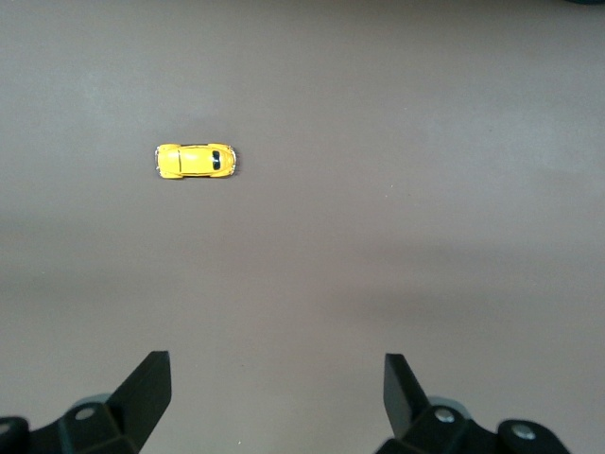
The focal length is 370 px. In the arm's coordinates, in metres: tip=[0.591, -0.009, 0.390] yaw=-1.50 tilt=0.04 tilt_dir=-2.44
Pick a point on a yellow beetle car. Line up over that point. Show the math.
Yellow beetle car: at (202, 160)
Spot straight below the gripper: (288, 230)
Offset right in the image ≈ -0.113 m
Offset up in the image ≈ 0.102 m
Image right, in the arm's axes = (cos(yaw), sin(yaw)) = (cos(-1.50), sin(-1.50)) = (0.071, -0.997)
Image up, in the arm's axes = (-sin(yaw), cos(yaw)) = (0.997, 0.071)
Move = offset right × image right + offset up × image up = -0.113 × (0.071, -0.997) + 0.102 × (0.997, 0.071) = (0.094, 0.120) m
Goal = tip + move = (0.591, -0.009) + (0.094, 0.120) = (0.685, 0.111) m
Length of the move = √(0.094² + 0.120²) = 0.152 m
Lined up before the move (within 0.02 m)? 0.152 ≥ 0.02, so no
